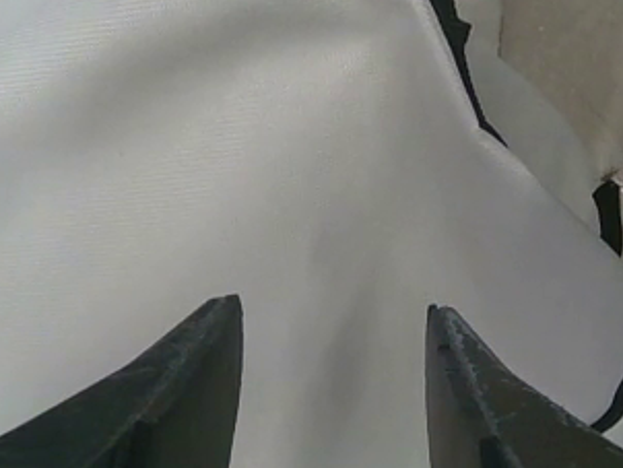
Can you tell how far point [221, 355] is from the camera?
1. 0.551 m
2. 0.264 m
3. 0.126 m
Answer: 3
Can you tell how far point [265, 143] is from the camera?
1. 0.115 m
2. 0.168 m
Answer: 2
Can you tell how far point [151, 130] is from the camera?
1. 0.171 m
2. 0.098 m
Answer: 1
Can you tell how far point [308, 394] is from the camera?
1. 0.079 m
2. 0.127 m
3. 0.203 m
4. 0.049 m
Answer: 3
